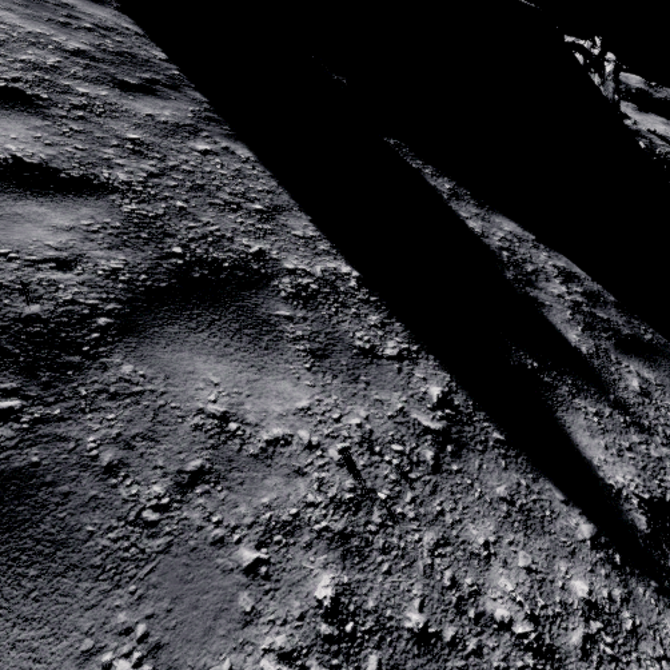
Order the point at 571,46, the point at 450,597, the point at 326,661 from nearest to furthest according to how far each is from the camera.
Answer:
the point at 326,661, the point at 450,597, the point at 571,46

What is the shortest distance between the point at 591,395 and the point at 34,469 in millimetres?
3499

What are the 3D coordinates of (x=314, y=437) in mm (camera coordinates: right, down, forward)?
(-103, 449, 1921)

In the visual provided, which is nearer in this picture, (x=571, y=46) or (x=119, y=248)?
(x=119, y=248)

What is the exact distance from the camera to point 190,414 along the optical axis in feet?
5.61

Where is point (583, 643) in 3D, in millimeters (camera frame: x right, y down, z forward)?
(964, 1208, 1832)

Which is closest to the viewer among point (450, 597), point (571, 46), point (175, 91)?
point (450, 597)

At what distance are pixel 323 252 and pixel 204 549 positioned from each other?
85.7 inches

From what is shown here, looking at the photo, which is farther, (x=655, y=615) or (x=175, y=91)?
(x=175, y=91)

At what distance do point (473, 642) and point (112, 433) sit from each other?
1492 millimetres

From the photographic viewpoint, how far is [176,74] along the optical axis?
4.43 meters

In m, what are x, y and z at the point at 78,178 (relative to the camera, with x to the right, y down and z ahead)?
(-1.57, -0.96, 2.43)

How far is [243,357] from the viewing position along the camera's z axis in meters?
2.06

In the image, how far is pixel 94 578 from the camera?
121cm

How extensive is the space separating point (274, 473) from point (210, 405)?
389 mm

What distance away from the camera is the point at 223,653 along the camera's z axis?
124cm

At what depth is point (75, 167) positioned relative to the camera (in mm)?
2489

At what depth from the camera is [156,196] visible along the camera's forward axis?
2.66 m

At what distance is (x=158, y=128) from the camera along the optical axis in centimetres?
333

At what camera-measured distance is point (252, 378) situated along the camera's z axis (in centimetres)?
199

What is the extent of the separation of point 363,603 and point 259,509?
0.47 meters

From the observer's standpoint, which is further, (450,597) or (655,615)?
(655,615)

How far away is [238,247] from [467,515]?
195 centimetres
